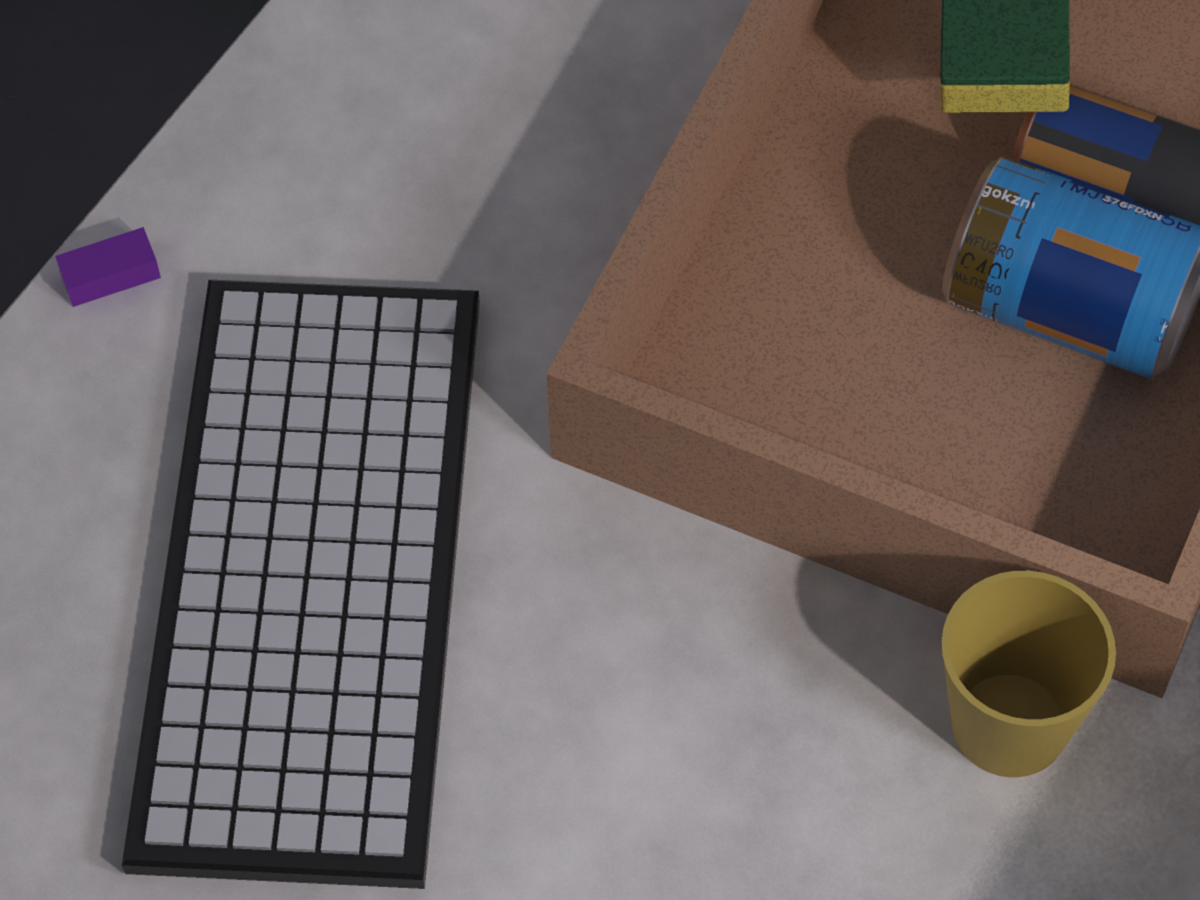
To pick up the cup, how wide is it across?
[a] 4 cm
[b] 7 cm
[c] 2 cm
b
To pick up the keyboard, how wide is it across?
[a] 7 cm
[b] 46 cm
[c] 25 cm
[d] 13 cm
d
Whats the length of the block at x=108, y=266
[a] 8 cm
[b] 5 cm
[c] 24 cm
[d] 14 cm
b
